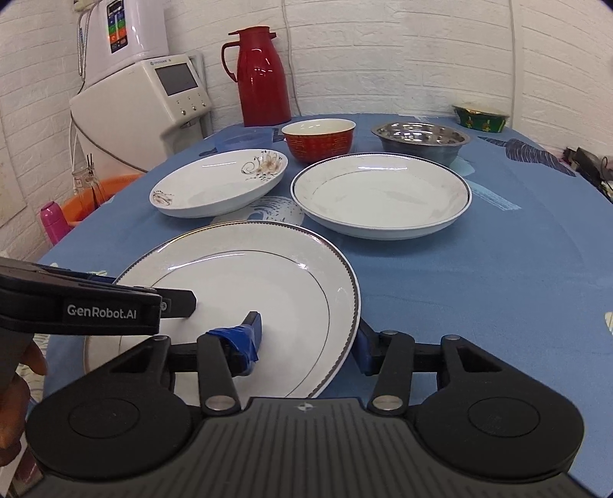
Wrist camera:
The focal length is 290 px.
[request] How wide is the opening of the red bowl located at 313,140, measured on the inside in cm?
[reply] ~9.9 centimeters
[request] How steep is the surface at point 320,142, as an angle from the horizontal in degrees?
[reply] ~77 deg
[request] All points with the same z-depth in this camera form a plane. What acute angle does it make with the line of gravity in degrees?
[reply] ~36 deg
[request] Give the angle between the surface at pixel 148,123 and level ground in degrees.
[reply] ~89 deg
